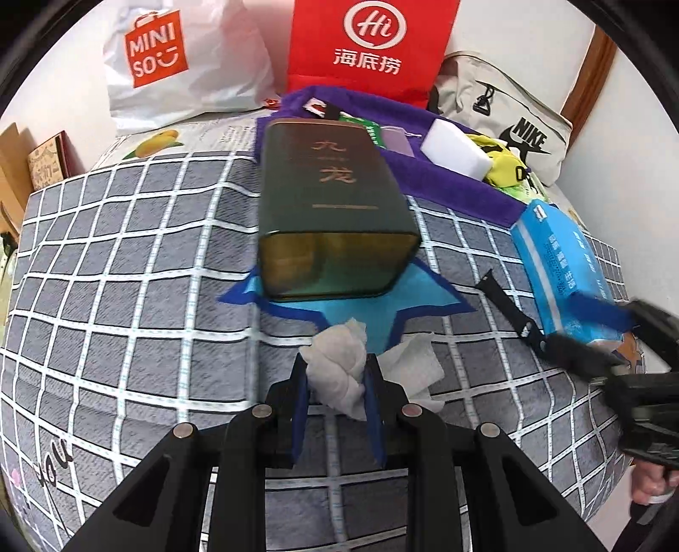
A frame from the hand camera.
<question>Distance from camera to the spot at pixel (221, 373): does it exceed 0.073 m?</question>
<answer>yes</answer>
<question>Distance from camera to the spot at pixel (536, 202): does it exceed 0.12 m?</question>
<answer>yes</answer>
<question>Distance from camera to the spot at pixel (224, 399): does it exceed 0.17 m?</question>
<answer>no</answer>
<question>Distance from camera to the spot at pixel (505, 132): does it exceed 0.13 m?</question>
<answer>yes</answer>
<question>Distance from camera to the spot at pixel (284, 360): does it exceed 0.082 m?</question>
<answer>yes</answer>
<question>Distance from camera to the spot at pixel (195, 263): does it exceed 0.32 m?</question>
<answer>no</answer>
